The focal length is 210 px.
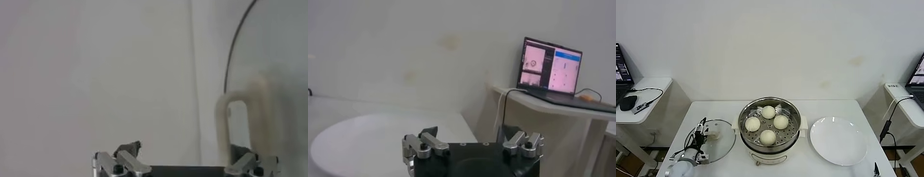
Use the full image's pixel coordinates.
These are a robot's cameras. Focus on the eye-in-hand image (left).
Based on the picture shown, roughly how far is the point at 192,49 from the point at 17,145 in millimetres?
445

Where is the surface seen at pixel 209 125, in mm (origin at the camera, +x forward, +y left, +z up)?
(424, -113, -74)

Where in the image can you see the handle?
(246, 119)

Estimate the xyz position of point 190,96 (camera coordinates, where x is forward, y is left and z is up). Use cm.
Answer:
(49.8, -8.7, -1.9)

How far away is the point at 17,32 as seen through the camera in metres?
0.485

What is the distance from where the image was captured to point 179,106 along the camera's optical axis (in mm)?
499

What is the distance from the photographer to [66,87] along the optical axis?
0.492m

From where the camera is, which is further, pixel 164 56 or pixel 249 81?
pixel 164 56

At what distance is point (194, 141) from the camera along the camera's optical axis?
1.649 ft

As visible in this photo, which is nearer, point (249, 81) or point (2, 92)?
point (249, 81)

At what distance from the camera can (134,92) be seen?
1.628ft

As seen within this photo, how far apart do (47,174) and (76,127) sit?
4.92 inches

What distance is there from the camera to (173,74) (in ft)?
1.628

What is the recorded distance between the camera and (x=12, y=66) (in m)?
0.488

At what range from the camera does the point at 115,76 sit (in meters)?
0.494

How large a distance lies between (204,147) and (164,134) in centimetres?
9.9

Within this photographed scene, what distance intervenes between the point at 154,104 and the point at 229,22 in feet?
0.861

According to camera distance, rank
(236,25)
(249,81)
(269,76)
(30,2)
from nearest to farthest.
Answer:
(269,76) < (249,81) < (236,25) < (30,2)
